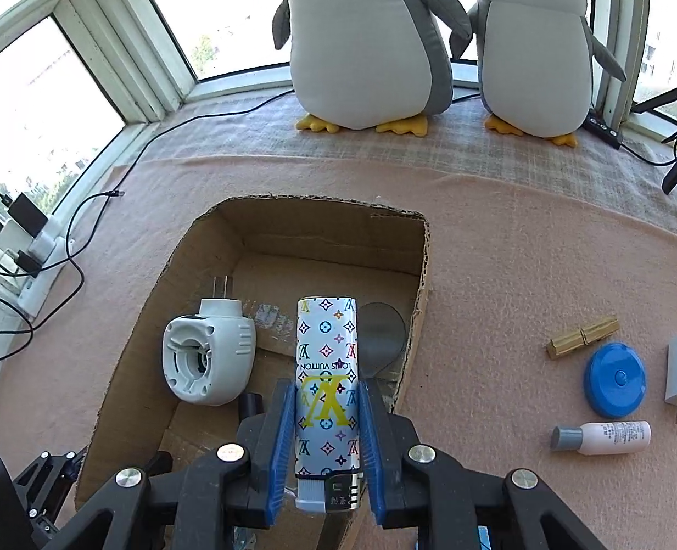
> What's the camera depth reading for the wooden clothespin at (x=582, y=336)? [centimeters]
17.5 cm or so.
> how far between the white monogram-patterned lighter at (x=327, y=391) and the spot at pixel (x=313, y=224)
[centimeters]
Close to 14.4 cm.
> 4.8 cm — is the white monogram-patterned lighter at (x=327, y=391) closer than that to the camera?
no
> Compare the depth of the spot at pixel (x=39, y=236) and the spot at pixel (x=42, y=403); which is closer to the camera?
I'd say the spot at pixel (x=42, y=403).
